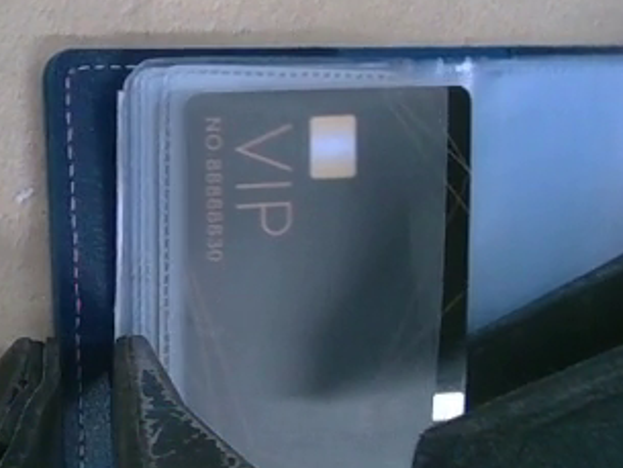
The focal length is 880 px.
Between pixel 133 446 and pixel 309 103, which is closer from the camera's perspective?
pixel 133 446

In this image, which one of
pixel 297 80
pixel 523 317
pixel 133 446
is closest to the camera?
pixel 133 446

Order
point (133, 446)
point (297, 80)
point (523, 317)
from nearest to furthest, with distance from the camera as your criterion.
1. point (133, 446)
2. point (297, 80)
3. point (523, 317)

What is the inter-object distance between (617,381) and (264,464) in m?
0.063

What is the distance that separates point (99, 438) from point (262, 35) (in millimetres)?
80

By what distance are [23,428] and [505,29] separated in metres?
0.144

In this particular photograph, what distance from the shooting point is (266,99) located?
0.153 m

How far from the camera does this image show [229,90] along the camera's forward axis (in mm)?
150

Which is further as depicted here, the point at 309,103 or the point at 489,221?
the point at 489,221

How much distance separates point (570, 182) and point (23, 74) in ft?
0.388

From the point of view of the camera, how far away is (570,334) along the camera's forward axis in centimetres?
17.4

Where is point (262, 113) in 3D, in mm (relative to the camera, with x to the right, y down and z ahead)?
(-9, -21, 153)

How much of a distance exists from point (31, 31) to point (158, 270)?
0.046 metres

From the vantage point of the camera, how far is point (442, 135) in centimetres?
17.7

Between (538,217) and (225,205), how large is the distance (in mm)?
75

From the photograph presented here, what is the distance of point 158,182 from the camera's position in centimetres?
14.5

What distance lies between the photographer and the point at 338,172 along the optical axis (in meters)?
0.164

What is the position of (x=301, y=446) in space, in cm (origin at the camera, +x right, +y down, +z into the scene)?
(-0.3, 3.9, 16.7)

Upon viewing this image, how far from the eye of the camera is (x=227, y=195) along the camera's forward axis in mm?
152

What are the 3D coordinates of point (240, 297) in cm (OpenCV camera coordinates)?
(-1.3, 1.1, 15.6)

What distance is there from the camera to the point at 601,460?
0.450 feet

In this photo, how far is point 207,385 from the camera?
155 mm
